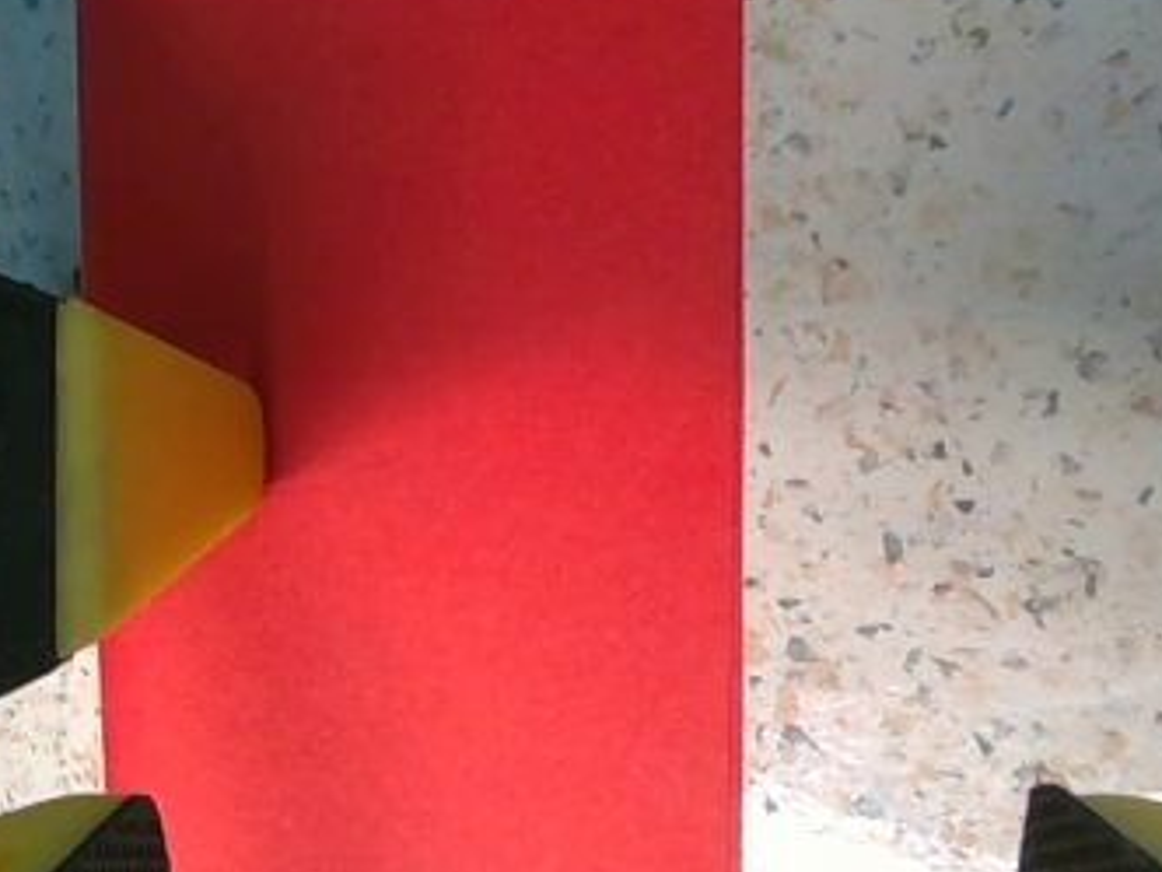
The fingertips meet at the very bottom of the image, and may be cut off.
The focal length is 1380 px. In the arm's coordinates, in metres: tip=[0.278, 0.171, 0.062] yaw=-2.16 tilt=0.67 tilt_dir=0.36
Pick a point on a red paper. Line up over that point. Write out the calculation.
Red paper: pixel (435, 169)
Where the gripper would land: (889, 652)
Gap right in the image: about -0.054 m
Gap up in the image: about 0.050 m
Image right, in the arm's axes = (cos(yaw), sin(yaw)) = (cos(-2.16), sin(-2.16)) = (-0.556, -0.831)
Image up, in the arm's axes = (-sin(yaw), cos(yaw)) = (0.831, -0.556)
Move = gap right * image right + gap up * image up = -0.054 * (-0.556, -0.831) + 0.050 * (0.831, -0.556) = (0.072, 0.017) m
Goal = tip + move = (0.278, 0.171) + (0.072, 0.017) = (0.350, 0.188) m
Distance to move = sqrt(0.072^2 + 0.017^2) = 0.074 m
Lined up to begin with (within 0.02 m)? 0.074 >= 0.02, so no
